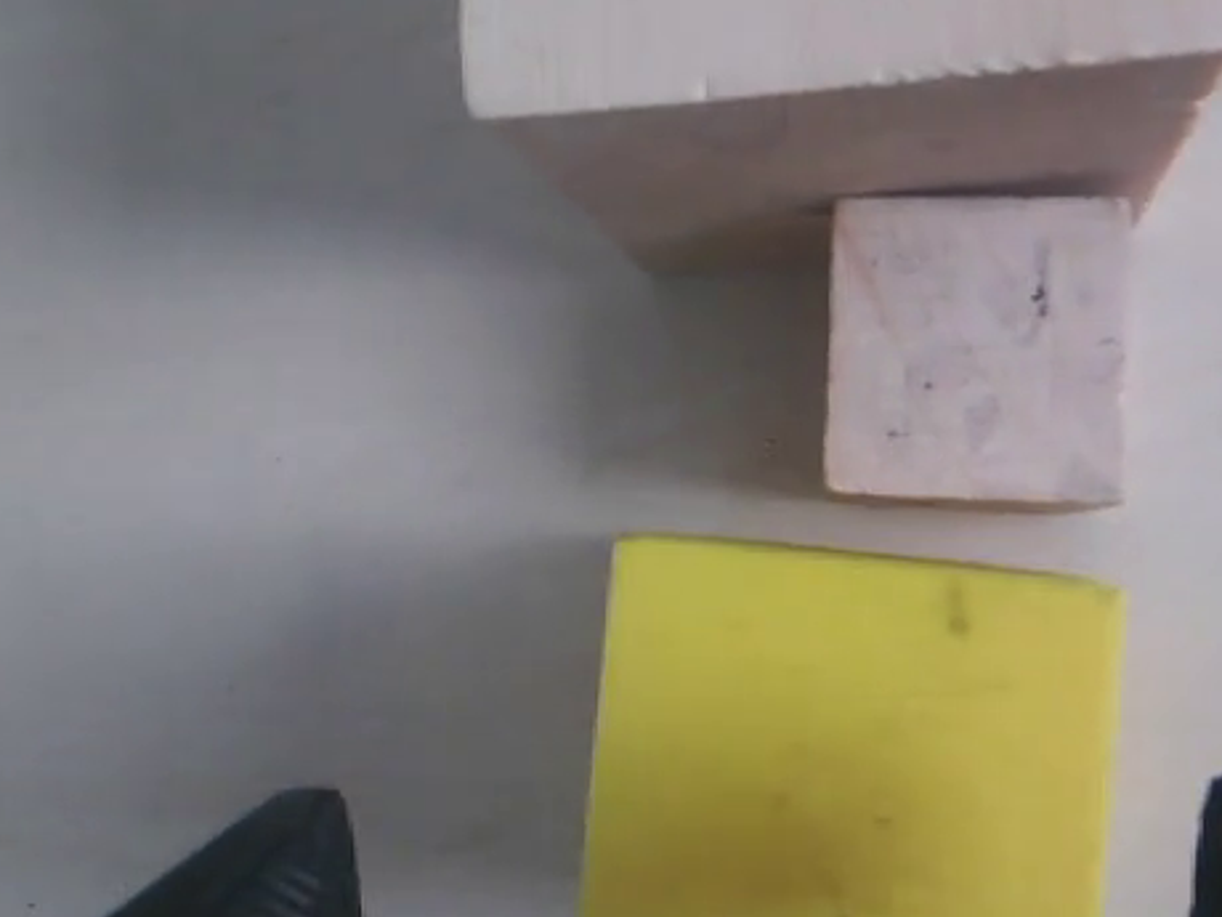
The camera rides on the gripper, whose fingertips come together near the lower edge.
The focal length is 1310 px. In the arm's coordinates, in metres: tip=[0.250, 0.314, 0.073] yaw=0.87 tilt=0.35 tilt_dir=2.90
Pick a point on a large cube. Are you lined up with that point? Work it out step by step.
Large cube: pixel (715, 83)
Where the gripper would land: (812, 790)
Offset right in the picture: about -0.011 m
Offset up in the picture: about 0.077 m
Picture right, in the arm's axes = (cos(yaw), sin(yaw)) = (cos(0.87), sin(0.87)) = (0.645, 0.764)
Picture up, in the arm's axes = (-sin(yaw), cos(yaw)) = (-0.764, 0.645)
Move = offset right * picture right + offset up * picture up = -0.011 * (0.645, 0.764) + 0.077 * (-0.764, 0.645) = (-0.066, 0.041) m
New position = tip + move = (0.250, 0.314) + (-0.066, 0.041) = (0.184, 0.355) m
Length of the move = sqrt((-0.066)^2 + 0.041^2) = 0.078 m
Lined up (within 0.02 m)? 0.078 >= 0.02, so no
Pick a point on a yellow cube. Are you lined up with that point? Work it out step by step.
Yellow cube: pixel (856, 748)
Where the gripper would land: (812, 790)
Offset right in the picture: about 0.005 m
Offset up in the picture: about 0.005 m
Picture right, in the arm's axes = (cos(yaw), sin(yaw)) = (cos(0.87), sin(0.87)) = (0.645, 0.764)
Picture up, in the arm's axes = (-sin(yaw), cos(yaw)) = (-0.764, 0.645)
Move = offset right * picture right + offset up * picture up = 0.005 * (0.645, 0.764) + 0.005 * (-0.764, 0.645) = (-0.001, 0.007) m
New position = tip + move = (0.250, 0.314) + (-0.001, 0.007) = (0.249, 0.321) m
Length of the move = sqrt((-0.001)^2 + 0.007^2) = 0.007 m
Lined up (within 0.02 m)? 0.007 < 0.02, so yes
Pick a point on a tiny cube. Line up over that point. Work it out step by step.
Tiny cube: pixel (973, 309)
Where the gripper would land: (812, 790)
Offset right in the picture: about 0.017 m
Offset up in the picture: about 0.059 m
Picture right, in the arm's axes = (cos(yaw), sin(yaw)) = (cos(0.87), sin(0.87)) = (0.645, 0.764)
Picture up, in the arm's axes = (-sin(yaw), cos(yaw)) = (-0.764, 0.645)
Move = offset right * picture right + offset up * picture up = 0.017 * (0.645, 0.764) + 0.059 * (-0.764, 0.645) = (-0.034, 0.051) m
New position = tip + move = (0.250, 0.314) + (-0.034, 0.051) = (0.216, 0.365) m
Length of the move = sqrt((-0.034)^2 + 0.051^2) = 0.061 m
Lined up before moving (within 0.02 m)? 0.061 >= 0.02, so no
